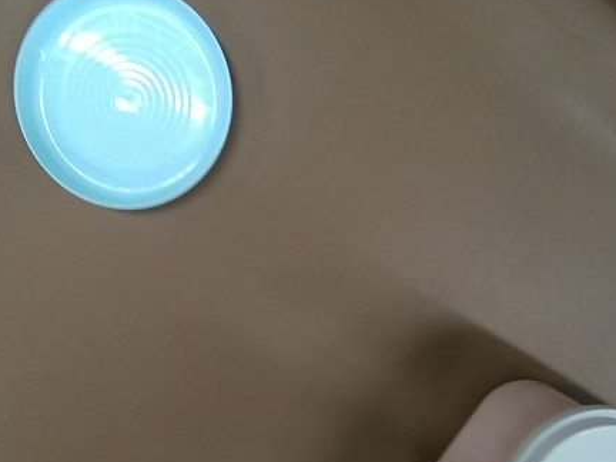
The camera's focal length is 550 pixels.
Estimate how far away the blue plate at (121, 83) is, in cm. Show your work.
Actual size ~ 18.4 cm
Edge pixels: (14, 94), (231, 94)
Size in the image = 231 - 14 = 217 px
Distance = focal length * actual size / size in the image = 550 * 18.4 / 217 = 46.6 cm
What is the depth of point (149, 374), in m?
0.539
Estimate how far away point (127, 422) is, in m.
0.550
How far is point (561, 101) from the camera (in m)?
0.485
